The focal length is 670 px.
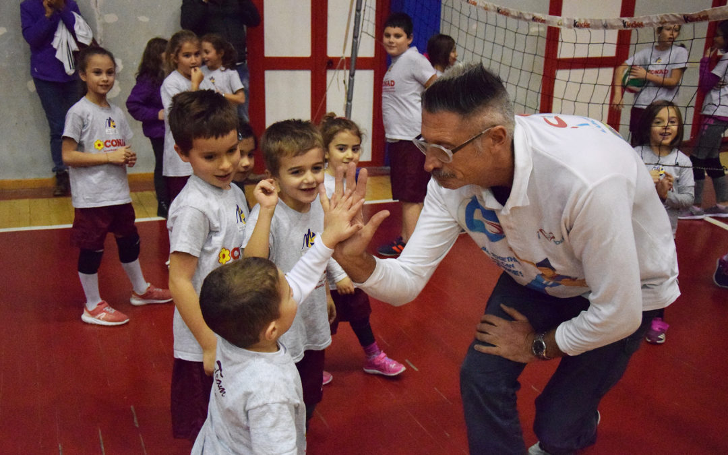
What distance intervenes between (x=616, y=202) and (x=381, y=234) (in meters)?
3.34

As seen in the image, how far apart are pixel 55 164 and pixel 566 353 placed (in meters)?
5.10

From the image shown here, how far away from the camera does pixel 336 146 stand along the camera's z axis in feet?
10.2

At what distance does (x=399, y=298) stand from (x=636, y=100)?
443 centimetres

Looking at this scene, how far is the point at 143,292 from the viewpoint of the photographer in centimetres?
371

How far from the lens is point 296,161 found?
2.28 meters

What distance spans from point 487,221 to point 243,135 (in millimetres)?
1510

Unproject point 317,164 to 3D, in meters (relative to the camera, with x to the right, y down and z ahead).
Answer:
(-0.16, -0.22, 2.34)

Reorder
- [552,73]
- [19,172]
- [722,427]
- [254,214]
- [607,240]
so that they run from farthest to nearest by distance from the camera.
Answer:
1. [552,73]
2. [19,172]
3. [722,427]
4. [254,214]
5. [607,240]

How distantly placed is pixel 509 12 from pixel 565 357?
6.92ft

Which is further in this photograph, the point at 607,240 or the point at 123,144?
the point at 123,144

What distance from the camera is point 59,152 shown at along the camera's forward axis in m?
5.73

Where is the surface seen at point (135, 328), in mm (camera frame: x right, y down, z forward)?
(-1183, 524, 3480)

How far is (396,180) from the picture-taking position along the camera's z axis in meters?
4.61

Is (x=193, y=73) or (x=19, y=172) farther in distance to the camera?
(x=19, y=172)

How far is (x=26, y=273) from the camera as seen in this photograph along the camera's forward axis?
4.09m

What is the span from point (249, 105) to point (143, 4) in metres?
1.27

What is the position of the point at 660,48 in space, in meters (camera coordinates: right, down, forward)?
(2.40, -1.45, 5.43)

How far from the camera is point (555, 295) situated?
2105 mm

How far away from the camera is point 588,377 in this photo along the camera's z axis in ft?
6.81

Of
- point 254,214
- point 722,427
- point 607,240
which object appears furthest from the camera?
point 722,427

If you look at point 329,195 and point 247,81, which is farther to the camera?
point 247,81

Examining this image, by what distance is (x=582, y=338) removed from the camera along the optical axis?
1882 mm
